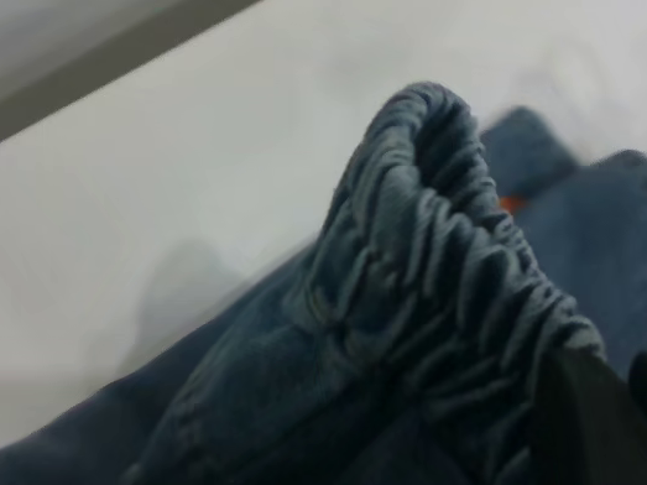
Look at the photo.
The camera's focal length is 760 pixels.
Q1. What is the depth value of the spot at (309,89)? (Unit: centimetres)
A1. 39.9

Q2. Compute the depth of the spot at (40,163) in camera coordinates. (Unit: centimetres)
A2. 33.9

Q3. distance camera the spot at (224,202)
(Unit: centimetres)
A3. 35.9

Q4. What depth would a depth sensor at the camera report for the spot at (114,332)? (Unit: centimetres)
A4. 31.9

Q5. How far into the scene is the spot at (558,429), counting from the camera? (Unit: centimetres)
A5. 10.9

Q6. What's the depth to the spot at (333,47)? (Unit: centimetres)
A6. 41.5

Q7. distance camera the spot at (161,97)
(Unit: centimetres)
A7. 37.1

